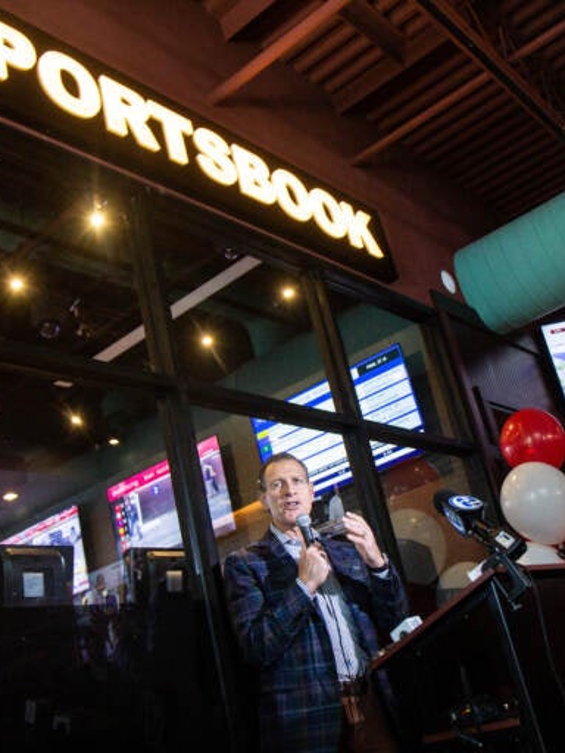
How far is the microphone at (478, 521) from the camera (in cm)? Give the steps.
Edges: (444, 489), (513, 559)
True size across the view ≈ 29.7 cm
Size in pixels = √((513 - 444)² + (559 - 489)²) = 98 px
Focal length ≈ 810 px
Depth = focal length · true size / size in pixels = 810 · 29.7 / 98 = 245.5 cm
